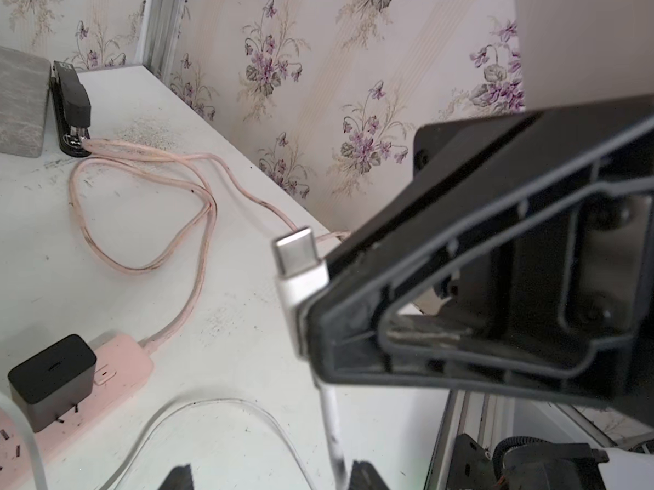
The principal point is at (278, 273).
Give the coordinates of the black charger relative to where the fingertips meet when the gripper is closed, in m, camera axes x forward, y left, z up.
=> (0.142, 0.143, -0.015)
